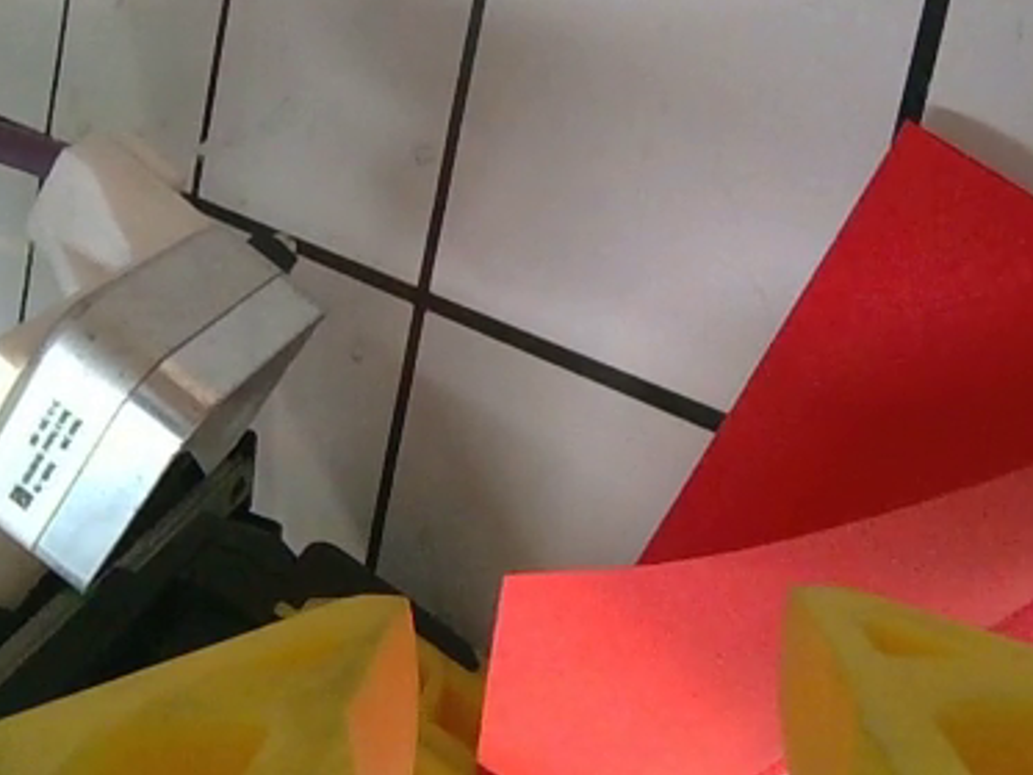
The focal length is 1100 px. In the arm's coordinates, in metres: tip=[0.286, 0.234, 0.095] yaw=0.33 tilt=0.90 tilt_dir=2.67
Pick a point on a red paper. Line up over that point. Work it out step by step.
Red paper: at (580, 729)
Where the gripper would land: (963, 544)
Offset right in the image ≈ -0.055 m
Offset up in the image ≈ -0.030 m
Image right, in the arm's axes = (cos(yaw), sin(yaw)) = (cos(0.33), sin(0.33)) = (0.946, 0.324)
Image up, in the arm's axes = (-sin(yaw), cos(yaw)) = (-0.324, 0.946)
Move = offset right × image right + offset up × image up = -0.055 × (0.946, 0.324) + (-0.030) × (-0.324, 0.946) = (-0.042, -0.046) m
Goal = tip + move = (0.286, 0.234) + (-0.042, -0.046) = (0.244, 0.188) m
Distance to move = √((-0.042)² + (-0.046)²) = 0.062 m
Lined up before moving (within 0.02 m)? 0.062 ≥ 0.02, so no
